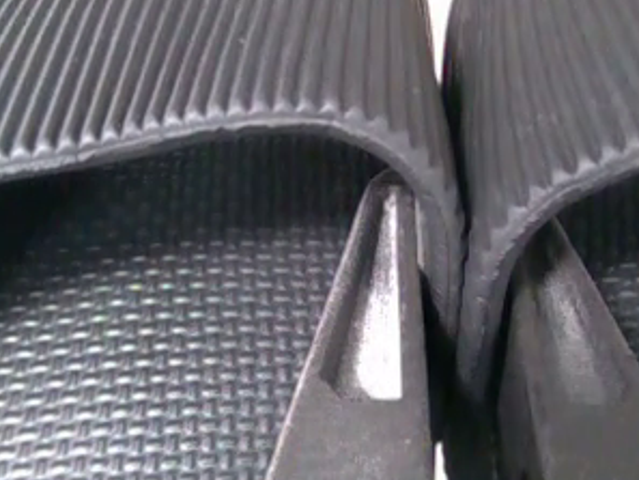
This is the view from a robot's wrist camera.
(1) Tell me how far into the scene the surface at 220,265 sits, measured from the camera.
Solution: 12.0 centimetres
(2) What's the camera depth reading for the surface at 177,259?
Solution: 12.2 centimetres
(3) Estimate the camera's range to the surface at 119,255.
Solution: 12.3 centimetres
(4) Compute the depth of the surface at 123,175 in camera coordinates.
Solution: 12.8 centimetres
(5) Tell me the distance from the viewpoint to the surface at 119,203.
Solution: 12.7 centimetres
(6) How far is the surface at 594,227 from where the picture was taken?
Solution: 11.6 centimetres
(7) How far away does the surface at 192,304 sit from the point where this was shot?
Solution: 11.5 centimetres
